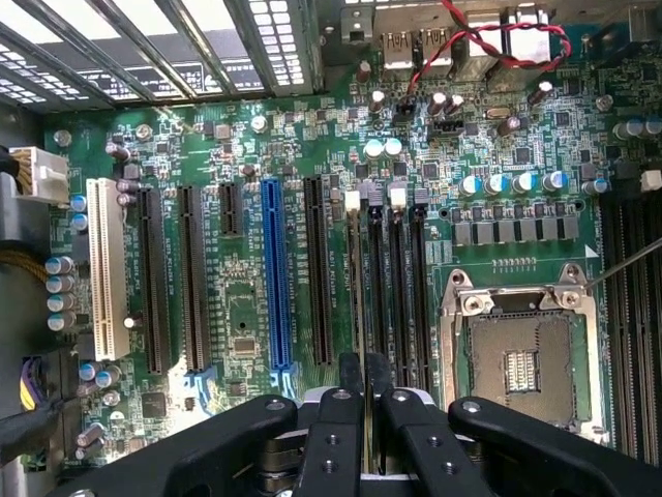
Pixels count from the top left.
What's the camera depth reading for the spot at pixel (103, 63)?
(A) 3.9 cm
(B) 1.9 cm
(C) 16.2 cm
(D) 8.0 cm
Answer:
C
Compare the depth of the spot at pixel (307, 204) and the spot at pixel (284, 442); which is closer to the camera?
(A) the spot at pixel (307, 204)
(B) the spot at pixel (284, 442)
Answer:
B
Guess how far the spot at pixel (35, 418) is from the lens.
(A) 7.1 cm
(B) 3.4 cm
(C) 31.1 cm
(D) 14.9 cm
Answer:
D
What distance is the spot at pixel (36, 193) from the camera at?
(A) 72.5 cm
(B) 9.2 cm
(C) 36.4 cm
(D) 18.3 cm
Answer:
D
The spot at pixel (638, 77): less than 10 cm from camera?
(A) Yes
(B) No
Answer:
B
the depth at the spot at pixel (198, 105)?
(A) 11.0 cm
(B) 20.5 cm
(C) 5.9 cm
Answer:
B
